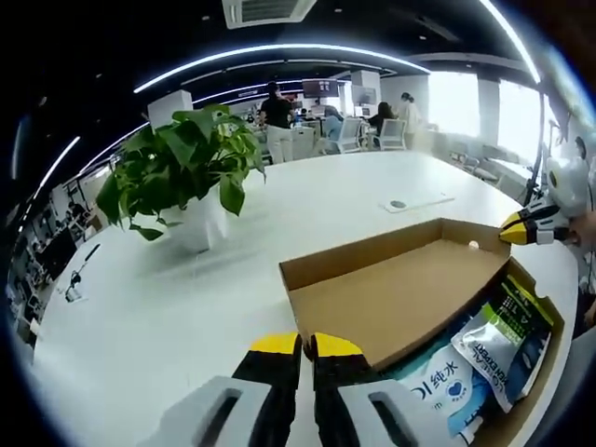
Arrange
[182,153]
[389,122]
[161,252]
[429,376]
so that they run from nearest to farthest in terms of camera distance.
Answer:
1. [429,376]
2. [182,153]
3. [161,252]
4. [389,122]

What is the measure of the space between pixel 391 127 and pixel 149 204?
3088mm

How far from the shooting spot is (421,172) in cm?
67.9

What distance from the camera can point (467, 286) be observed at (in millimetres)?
164

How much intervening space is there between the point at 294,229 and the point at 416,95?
5.687m

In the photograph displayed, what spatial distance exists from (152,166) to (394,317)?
385 mm

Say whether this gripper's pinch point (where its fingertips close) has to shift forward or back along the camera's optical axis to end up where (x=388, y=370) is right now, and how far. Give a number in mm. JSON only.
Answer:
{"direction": "forward", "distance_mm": 23}

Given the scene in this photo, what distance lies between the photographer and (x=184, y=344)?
21.7 cm

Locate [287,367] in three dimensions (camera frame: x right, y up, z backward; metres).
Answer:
(-0.009, -0.053, -0.071)

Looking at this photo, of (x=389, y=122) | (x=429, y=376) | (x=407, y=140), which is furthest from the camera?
(x=407, y=140)

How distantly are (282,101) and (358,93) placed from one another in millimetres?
1659

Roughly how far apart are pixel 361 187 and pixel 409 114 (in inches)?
122.36

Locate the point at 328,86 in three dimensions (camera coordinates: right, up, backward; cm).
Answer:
(32.8, 250.7, -236.6)

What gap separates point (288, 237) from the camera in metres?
0.397

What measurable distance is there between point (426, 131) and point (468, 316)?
455.1 cm

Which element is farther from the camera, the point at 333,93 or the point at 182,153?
the point at 333,93

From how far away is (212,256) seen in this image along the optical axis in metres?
0.373

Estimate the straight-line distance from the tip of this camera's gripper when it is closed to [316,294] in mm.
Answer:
104

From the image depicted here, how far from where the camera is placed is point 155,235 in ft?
1.182

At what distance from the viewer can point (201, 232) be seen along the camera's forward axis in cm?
36.1

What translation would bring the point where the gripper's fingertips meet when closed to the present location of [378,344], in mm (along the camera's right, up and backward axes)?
(60, -31, -13)

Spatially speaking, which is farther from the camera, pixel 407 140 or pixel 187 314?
pixel 407 140

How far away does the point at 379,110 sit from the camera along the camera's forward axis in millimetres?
2332

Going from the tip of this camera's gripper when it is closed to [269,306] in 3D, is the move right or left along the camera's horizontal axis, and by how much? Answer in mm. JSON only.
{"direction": "left", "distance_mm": 52}

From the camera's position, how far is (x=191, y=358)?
0.656 feet

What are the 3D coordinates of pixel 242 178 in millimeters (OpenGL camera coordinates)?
(-123, 123, -341)

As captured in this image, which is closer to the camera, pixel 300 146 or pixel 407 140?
pixel 300 146
